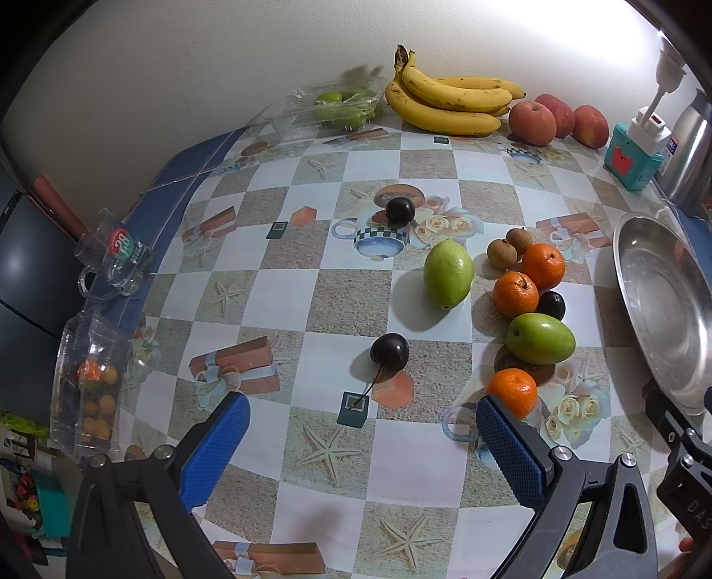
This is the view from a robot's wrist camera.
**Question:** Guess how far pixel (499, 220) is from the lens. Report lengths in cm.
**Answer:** roughly 23cm

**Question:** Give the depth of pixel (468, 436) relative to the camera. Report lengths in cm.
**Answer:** roughly 16cm

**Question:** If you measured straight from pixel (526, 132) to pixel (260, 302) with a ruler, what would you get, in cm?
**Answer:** roughly 40cm

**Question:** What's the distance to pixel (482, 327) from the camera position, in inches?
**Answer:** roughly 8in

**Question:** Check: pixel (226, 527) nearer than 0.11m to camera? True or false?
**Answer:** false

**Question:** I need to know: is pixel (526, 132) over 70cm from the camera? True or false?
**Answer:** false

